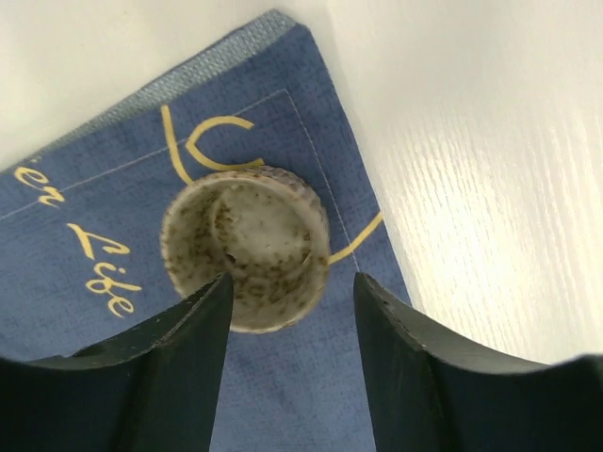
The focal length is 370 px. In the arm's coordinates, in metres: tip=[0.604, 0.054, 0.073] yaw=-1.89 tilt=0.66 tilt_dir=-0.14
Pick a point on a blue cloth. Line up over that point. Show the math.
Blue cloth: pixel (80, 266)
Spot straight below the gripper: (300, 259)
Error right in the image ≈ -0.131 m
Error up in the image ≈ -0.016 m
Image right, in the arm's axes = (cos(yaw), sin(yaw)) = (cos(-1.89), sin(-1.89)) = (-0.314, -0.949)
Image up, in the arm's axes = (-sin(yaw), cos(yaw)) = (0.949, -0.314)
Move = error right × image right + error up × image up = -0.131 × (-0.314, -0.949) + (-0.016) × (0.949, -0.314) = (0.026, 0.129) m
Target = tip + move = (0.604, 0.054) + (0.026, 0.129) = (0.630, 0.183) m
Distance to move = √(0.026² + 0.129²) = 0.132 m
Already lined up (within 0.02 m)? 0.132 ≥ 0.02, so no
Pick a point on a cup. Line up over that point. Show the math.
Cup: pixel (252, 223)
Spot straight below the gripper: (300, 259)
Error right in the image ≈ -0.024 m
Error up in the image ≈ 0.016 m
Image right, in the arm's axes = (cos(yaw), sin(yaw)) = (cos(-1.89), sin(-1.89)) = (-0.314, -0.949)
Image up, in the arm's axes = (-sin(yaw), cos(yaw)) = (0.949, -0.314)
Move = error right × image right + error up × image up = -0.024 × (-0.314, -0.949) + 0.016 × (0.949, -0.314) = (0.023, 0.018) m
Target = tip + move = (0.604, 0.054) + (0.023, 0.018) = (0.627, 0.072) m
Distance to move = √(0.023² + 0.018²) = 0.029 m
Already lined up (within 0.02 m)? 0.029 ≥ 0.02, so no
